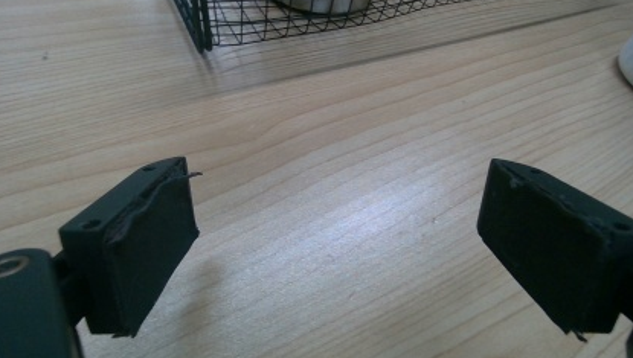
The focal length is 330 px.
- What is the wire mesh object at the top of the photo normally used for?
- Holding or storing things
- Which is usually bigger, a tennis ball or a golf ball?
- A tennis ball is usually bigger than a golf ball.
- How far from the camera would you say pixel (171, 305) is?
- 11.2 cm
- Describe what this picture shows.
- Two dark gripper fingers are held open over a pale wooden surface, with part of a dark wire basket at the top and a bit of a whitish object at the right edge.
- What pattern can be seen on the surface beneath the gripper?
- It has a light wood grain pattern of flowing lines.
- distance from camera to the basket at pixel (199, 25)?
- 16.7 cm
